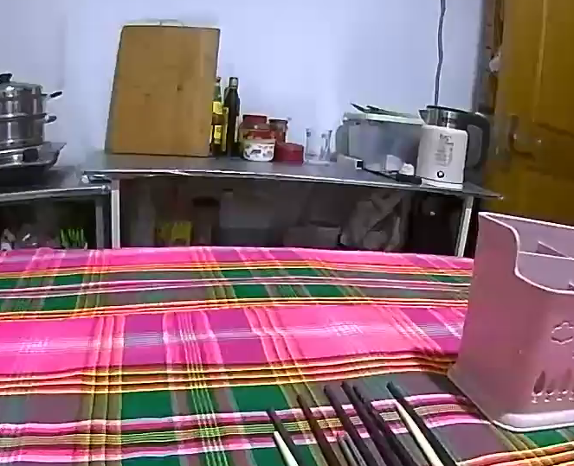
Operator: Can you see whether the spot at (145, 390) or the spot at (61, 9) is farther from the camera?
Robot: spot at (61, 9)
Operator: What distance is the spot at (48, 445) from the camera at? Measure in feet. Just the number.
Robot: 0.9
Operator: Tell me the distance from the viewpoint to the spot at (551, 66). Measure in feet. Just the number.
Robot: 5.3
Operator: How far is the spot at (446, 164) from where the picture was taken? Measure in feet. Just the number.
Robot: 5.0
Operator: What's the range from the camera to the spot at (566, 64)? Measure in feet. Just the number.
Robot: 5.4
